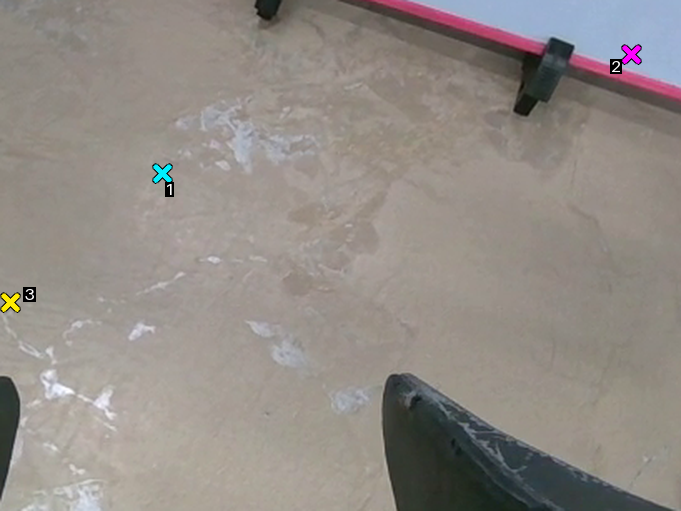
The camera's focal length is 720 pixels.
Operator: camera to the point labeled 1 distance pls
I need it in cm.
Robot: 37.0 centimetres from the camera.
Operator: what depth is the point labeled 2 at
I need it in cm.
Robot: The depth is 39.1 centimetres.
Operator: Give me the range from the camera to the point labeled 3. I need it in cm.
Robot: Maybe 33.5 centimetres.
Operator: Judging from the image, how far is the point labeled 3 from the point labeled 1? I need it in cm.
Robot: It's about 10.2 centimetres.
